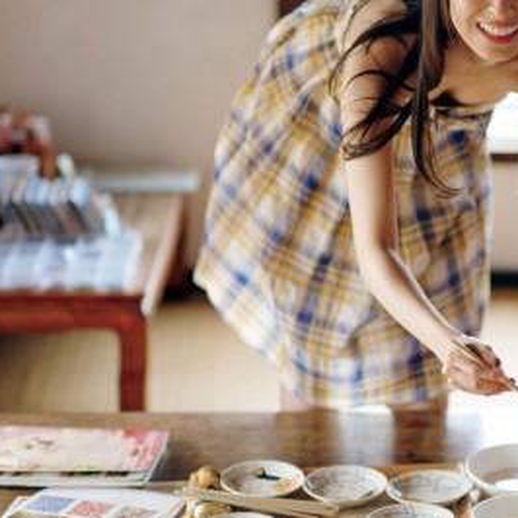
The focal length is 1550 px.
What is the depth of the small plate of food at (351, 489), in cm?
202.0
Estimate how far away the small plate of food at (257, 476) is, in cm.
202.9
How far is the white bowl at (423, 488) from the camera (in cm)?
200.6
